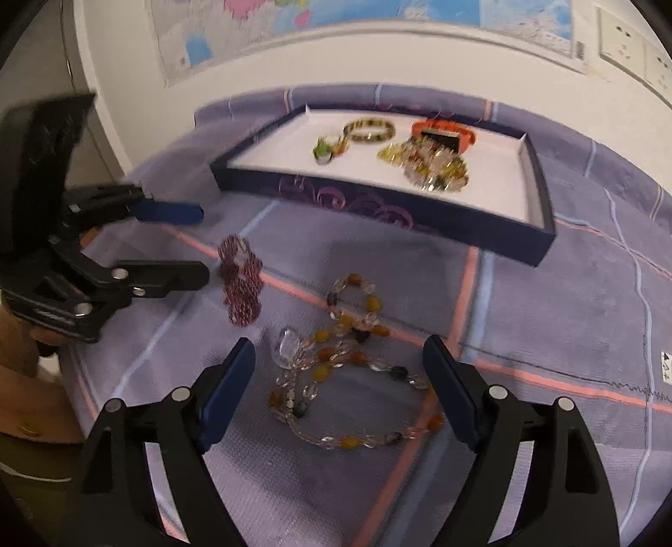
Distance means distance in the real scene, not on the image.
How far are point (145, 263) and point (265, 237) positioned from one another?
97mm

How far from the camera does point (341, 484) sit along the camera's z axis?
85mm

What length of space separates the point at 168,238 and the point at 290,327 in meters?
0.17

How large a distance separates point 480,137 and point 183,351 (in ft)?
1.14

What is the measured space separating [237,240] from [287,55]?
1.311 ft

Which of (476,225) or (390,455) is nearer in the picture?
(390,455)

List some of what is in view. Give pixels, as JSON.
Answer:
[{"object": "clear faceted pendant", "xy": [287, 341]}, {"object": "amber-and-clear bead necklace", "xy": [345, 371]}]

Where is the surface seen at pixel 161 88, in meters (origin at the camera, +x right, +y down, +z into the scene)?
(-0.550, -0.576, 0.526)

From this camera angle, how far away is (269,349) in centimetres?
13.2

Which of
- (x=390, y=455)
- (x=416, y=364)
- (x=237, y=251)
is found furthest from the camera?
(x=237, y=251)

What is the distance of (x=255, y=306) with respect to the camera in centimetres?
15.1

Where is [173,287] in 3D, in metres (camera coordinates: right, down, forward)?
(-0.086, 0.008, 0.120)

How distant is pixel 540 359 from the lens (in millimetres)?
102

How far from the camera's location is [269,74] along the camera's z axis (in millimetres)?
390

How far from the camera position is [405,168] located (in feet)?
0.68

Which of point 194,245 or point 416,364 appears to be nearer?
point 416,364

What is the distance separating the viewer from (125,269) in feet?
0.32

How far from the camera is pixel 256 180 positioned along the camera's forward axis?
212 millimetres
